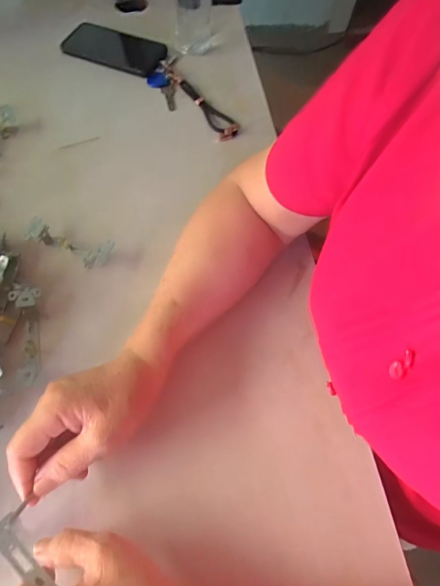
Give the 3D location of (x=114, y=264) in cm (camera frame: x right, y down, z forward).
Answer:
(-12.4, -3.3, 42.9)

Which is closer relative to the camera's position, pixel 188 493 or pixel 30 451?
pixel 30 451

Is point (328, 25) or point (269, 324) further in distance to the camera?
point (328, 25)

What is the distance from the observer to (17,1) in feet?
1.926

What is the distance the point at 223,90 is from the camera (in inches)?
22.87

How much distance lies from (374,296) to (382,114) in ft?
0.396

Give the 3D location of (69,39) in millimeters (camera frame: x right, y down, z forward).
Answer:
(-251, -421, 605)

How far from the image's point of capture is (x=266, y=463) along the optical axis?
1.149ft

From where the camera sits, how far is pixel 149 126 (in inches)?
20.94

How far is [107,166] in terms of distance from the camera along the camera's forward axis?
47.7 cm

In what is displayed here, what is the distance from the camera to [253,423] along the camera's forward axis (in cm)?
36.1

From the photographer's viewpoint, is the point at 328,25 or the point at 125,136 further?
the point at 328,25

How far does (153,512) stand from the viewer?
1.046 feet

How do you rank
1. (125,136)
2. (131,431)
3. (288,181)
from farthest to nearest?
1. (125,136)
2. (288,181)
3. (131,431)

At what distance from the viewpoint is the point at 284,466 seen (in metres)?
0.351

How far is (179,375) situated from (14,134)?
0.429m

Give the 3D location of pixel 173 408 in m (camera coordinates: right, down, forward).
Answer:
(-0.044, 0.109, 0.346)

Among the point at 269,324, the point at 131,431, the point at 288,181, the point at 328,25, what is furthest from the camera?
the point at 328,25

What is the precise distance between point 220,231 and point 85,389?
0.200 m

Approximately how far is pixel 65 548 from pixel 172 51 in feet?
2.200

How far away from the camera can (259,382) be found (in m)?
0.382

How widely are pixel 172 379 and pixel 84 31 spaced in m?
0.611

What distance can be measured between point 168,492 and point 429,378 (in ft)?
0.769
